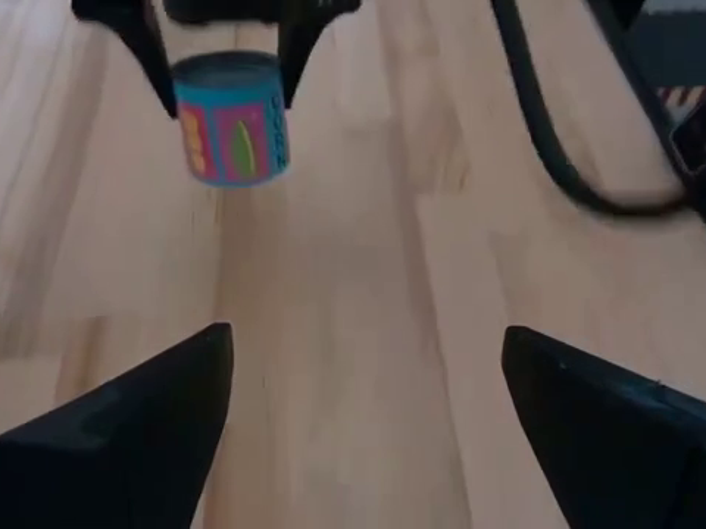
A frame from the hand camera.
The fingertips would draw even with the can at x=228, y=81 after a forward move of 6.4 inches.
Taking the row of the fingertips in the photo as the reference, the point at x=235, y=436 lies below it.
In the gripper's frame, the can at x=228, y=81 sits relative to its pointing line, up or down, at 2.5 inches up.
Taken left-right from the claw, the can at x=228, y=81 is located 2.5 inches left.
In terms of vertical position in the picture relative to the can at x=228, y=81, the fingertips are further down.
